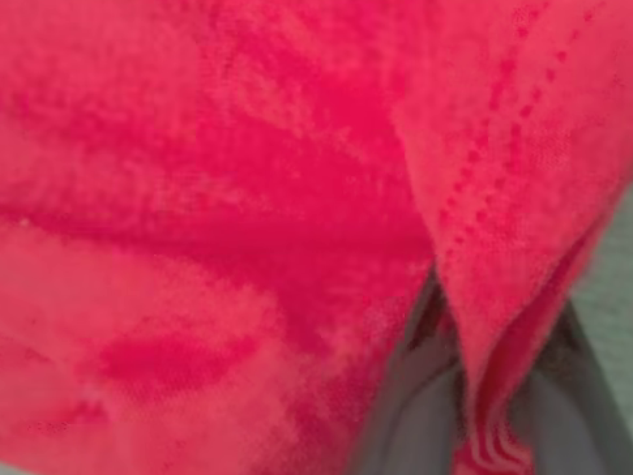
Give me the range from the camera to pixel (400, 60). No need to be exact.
Its depth is about 0.10 m.
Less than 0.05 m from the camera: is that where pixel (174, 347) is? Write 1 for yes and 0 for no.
0
